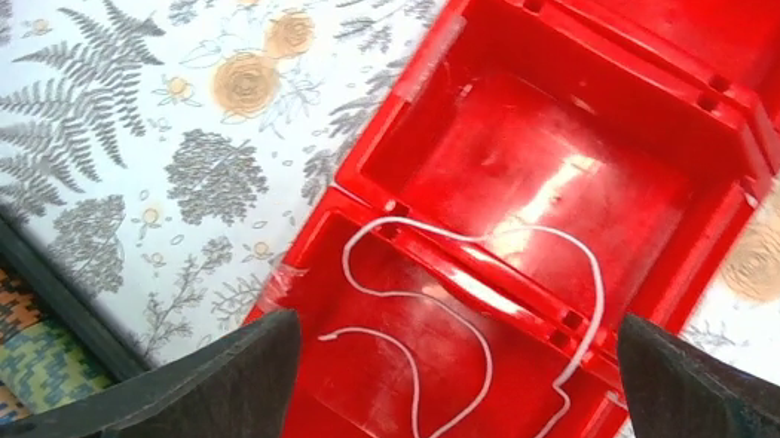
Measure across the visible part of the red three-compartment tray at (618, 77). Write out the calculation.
True size ~ 17.6 cm
Edges: (399, 77), (714, 271)
Size in the image = sqrt((714 - 399)**2 + (271 - 77)**2) = 370 px
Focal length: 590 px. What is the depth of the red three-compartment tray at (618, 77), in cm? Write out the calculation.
Distance from the camera = focal length * true size / size in the image = 590 * 17.6 / 370 = 28.1 cm
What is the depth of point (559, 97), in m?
0.33
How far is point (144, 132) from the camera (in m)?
0.35
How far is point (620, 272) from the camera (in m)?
0.32
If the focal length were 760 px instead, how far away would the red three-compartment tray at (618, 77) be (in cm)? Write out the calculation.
Distance from the camera = focal length * true size / size in the image = 760 * 17.6 / 370 = 36.2 cm
